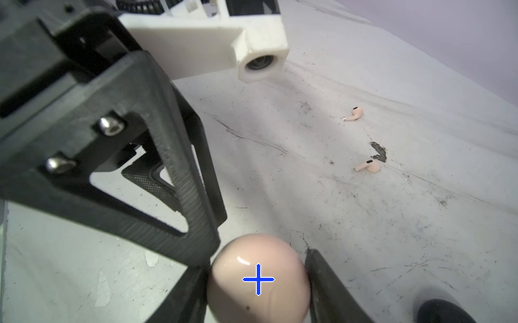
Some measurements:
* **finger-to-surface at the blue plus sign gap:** 22 mm.
